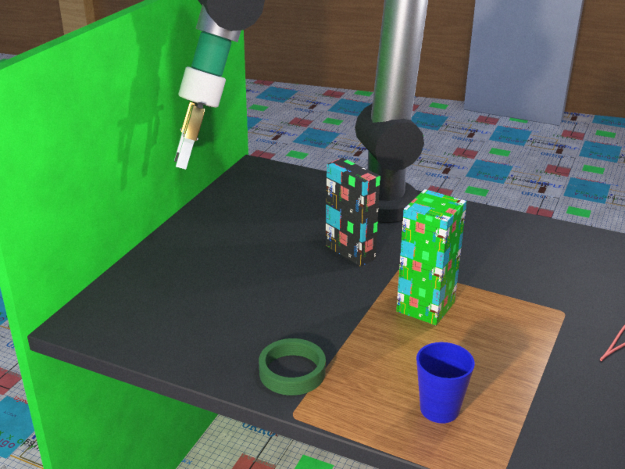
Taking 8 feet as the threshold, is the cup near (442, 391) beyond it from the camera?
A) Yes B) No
B)
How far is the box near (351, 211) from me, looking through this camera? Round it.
4 feet
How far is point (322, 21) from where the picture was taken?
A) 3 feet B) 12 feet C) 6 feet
B)
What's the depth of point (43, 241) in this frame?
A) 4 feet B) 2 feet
A)
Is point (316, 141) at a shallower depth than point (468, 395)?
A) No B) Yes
A)
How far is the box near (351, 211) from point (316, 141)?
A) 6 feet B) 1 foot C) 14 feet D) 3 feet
A)
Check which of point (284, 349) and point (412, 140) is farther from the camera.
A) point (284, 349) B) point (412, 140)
B)
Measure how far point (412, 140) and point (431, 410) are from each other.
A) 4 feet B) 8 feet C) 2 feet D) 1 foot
C)
